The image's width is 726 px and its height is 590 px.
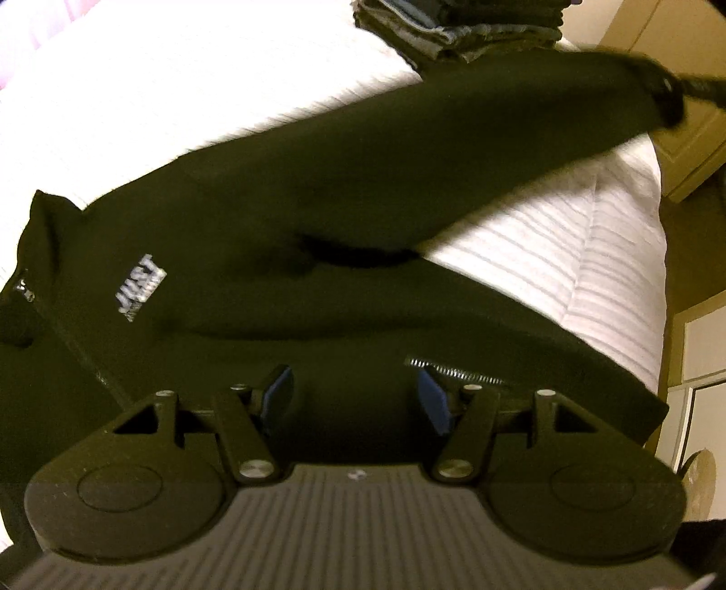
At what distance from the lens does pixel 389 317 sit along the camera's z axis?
241 millimetres

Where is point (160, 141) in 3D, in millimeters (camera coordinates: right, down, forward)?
(-232, -179, 316)

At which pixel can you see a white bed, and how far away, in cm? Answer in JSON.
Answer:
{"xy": [135, 91], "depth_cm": 35.2}

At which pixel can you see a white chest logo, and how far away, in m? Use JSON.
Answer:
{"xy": [141, 290], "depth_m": 0.233}

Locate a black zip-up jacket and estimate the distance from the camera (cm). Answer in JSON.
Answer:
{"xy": [191, 282], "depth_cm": 23.7}

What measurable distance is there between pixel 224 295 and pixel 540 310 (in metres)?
0.265

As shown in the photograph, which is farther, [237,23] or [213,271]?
[237,23]

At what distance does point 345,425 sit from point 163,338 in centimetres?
15.0

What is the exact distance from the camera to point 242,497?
0.055 m

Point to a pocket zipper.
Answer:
(453, 370)

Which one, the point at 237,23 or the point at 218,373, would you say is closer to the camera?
the point at 218,373

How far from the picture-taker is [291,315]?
0.776ft

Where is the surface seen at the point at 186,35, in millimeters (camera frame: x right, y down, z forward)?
(-312, -467, 415)

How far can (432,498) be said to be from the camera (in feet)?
0.182

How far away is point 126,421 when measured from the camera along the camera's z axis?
0.234ft

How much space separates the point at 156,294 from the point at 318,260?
0.437 ft

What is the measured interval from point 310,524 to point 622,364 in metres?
0.336

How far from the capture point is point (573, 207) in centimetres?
32.4

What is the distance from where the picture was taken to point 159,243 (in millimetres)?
246

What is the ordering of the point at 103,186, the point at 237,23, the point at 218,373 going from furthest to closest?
1. the point at 237,23
2. the point at 103,186
3. the point at 218,373

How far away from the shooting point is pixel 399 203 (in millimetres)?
250
